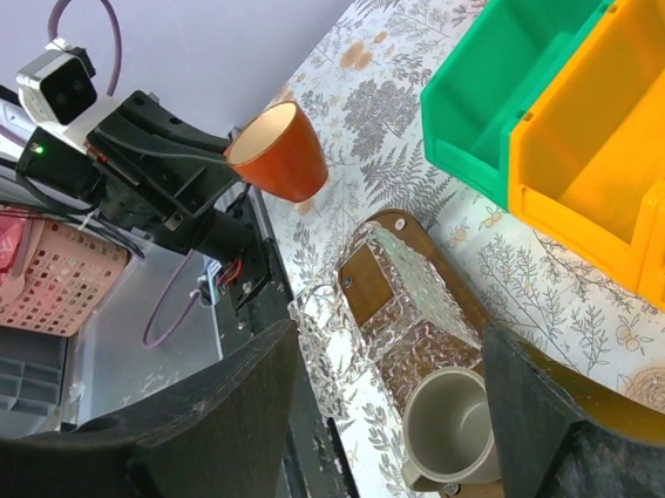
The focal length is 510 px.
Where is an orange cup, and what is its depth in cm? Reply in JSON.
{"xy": [275, 155], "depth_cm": 33.5}
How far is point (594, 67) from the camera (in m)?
0.347
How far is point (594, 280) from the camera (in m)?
0.358
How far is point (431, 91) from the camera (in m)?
0.435
